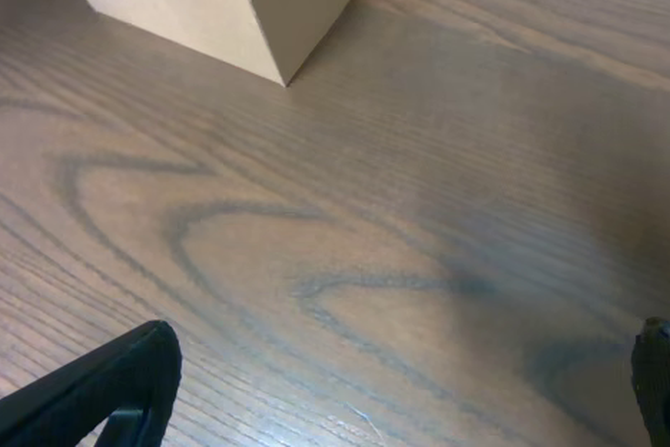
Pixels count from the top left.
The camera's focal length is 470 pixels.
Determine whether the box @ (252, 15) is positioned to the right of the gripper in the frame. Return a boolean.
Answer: False
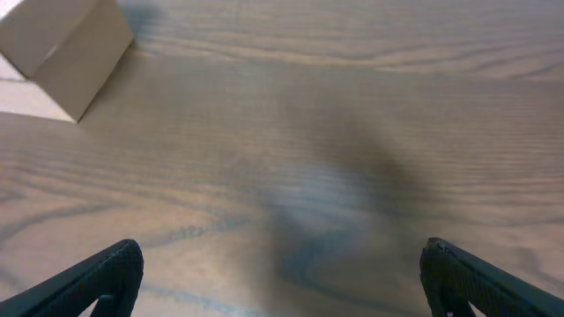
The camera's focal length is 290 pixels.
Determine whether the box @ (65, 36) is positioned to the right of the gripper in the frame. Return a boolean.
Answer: False
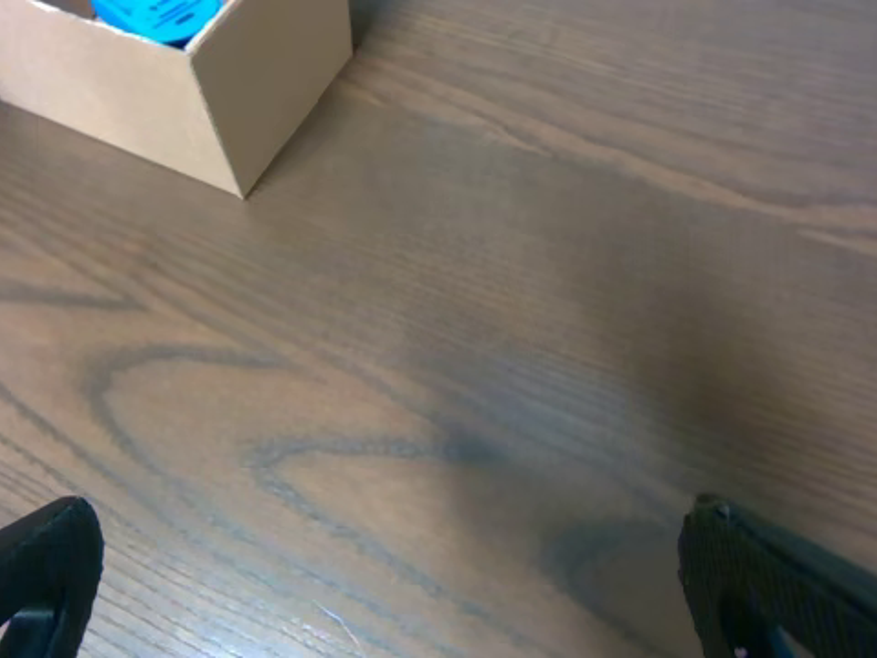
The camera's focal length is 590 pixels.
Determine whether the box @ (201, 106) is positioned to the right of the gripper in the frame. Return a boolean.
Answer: False
